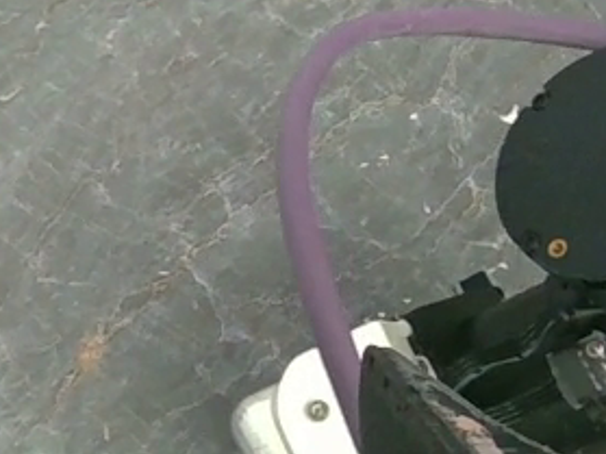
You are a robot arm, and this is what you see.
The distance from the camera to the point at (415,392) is 4.9 in.
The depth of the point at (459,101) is 18.6 in.
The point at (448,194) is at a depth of 18.0 in.
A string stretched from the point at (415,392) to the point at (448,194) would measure 13.4 in.
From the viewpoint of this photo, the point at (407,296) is 17.3 in away.
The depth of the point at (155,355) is 16.8 in.
